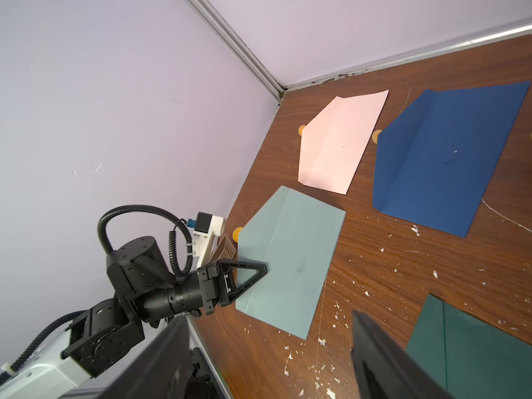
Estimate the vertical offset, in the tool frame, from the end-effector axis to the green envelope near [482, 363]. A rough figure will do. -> down by 7 in
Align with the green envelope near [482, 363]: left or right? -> right
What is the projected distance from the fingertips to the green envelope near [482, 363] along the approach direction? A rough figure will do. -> ~3 in
